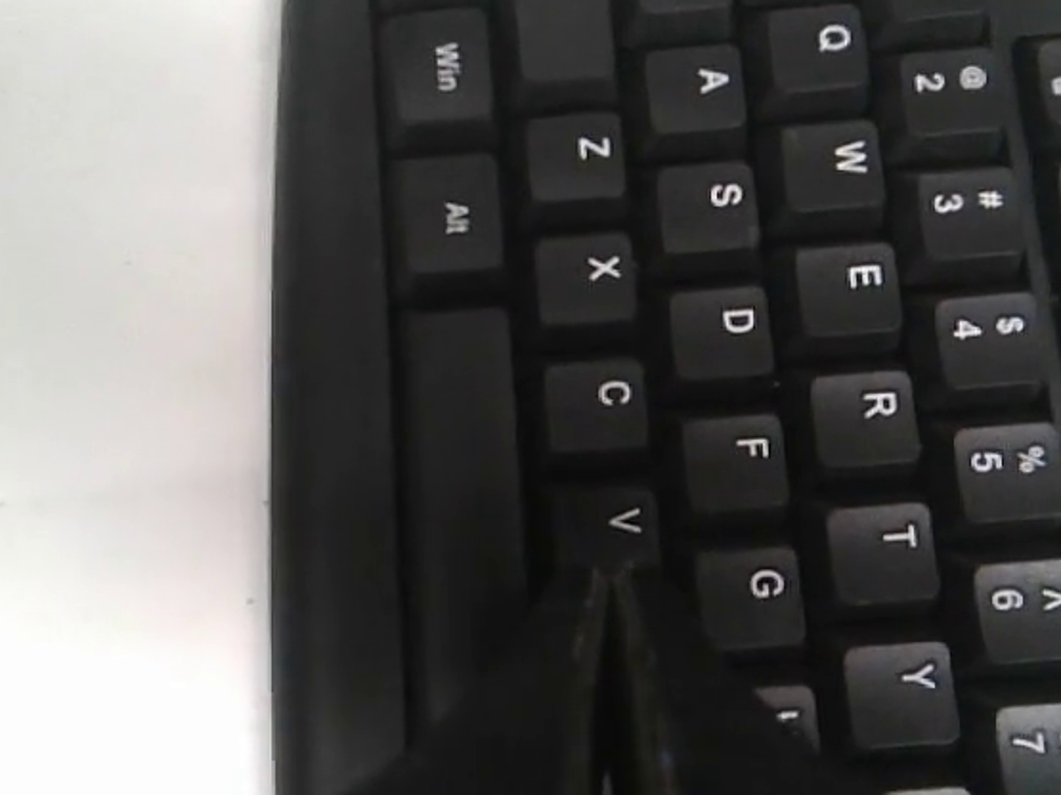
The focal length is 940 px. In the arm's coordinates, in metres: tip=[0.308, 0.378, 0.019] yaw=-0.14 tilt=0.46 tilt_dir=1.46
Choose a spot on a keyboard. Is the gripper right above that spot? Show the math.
Keyboard: pixel (792, 306)
Spot straight below the gripper: (607, 672)
Gap right in the picture ≈ 0.027 m
Gap up in the picture ≈ 0.052 m
Picture right, in the arm's axes = (cos(yaw), sin(yaw)) = (cos(-0.14), sin(-0.14)) = (0.990, -0.140)
Picture up, in the arm's axes = (-sin(yaw), cos(yaw)) = (0.140, 0.990)
Move = gap right × picture right + gap up × picture up = 0.027 × (0.990, -0.140) + 0.052 × (0.140, 0.990) = (0.034, 0.048) m
Target = tip + move = (0.308, 0.378) + (0.034, 0.048) = (0.342, 0.426) m
Length of the move = √(0.034² + 0.048²) = 0.059 m
Lined up (within 0.02 m)? 0.059 ≥ 0.02, so no
